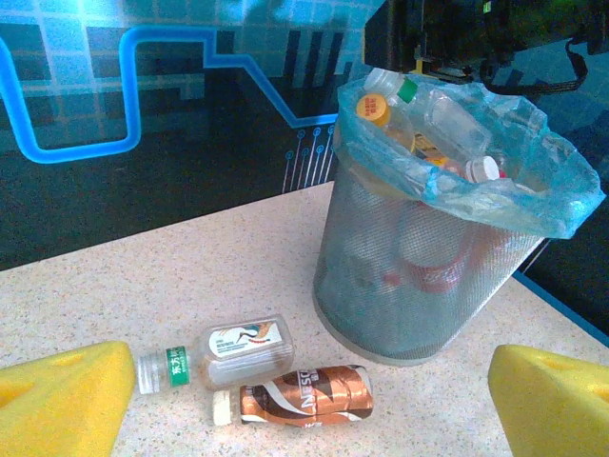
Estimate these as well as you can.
Suppose the picture is shown in a mirror. Does the white cap at <482, 168> then appear on the right?
Answer: No.
After rotating this photo by 360 degrees, is the white cap at <482, 168> to the left or right of the orange cap at <373, 109>?
Answer: Right.
If pixel rows were numbered from the bottom of the photo upward, which of the bottle at <305, 399> or the orange cap at <373, 109> would sit on a higher-numbered row?
Answer: The orange cap.
Is the bottle at <305, 399> more likely than the orange cap at <373, 109> to fit entirely within the robot hand?
Answer: No.
Centered and lined up on top of the bottle at <305, 399>, would the orange cap at <373, 109> extend past both ends of it?
Answer: No.
